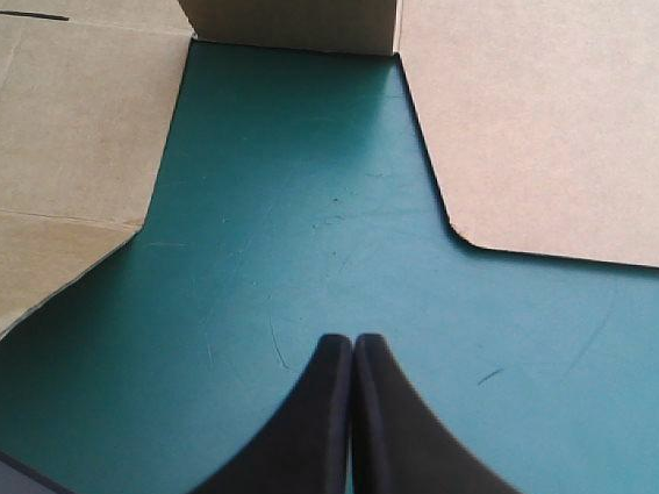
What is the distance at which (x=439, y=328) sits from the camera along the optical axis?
231 mm

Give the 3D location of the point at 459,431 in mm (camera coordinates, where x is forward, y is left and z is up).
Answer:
(218, -49, -69)

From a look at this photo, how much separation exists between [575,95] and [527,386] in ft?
0.461

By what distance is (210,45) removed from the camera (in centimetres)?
27.6

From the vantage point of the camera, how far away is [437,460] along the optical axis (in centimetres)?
7.6

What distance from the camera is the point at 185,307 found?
9.13 inches

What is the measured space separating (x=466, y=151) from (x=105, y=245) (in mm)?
158

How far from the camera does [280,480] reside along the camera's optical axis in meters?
0.070

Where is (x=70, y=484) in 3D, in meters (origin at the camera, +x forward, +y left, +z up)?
(0.209, 0.091, -0.083)

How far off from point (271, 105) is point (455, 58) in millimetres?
93

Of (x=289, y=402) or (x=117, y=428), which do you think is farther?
(x=117, y=428)

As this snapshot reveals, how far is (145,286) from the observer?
23.5 cm

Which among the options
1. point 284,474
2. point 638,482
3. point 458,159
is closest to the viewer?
point 284,474

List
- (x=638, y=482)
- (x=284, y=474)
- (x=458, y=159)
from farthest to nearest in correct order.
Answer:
(x=458, y=159) → (x=638, y=482) → (x=284, y=474)

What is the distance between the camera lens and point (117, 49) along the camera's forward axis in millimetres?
275

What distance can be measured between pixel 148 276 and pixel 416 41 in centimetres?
16.8

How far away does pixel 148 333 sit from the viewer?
228 millimetres

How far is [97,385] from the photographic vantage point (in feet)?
0.725

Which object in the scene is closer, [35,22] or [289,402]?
[289,402]

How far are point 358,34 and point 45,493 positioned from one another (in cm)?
22.1

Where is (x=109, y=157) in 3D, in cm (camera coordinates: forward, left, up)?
(25.5, 9.6, 3.9)

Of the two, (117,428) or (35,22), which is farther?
(35,22)

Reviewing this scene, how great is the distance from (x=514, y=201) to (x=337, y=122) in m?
0.087
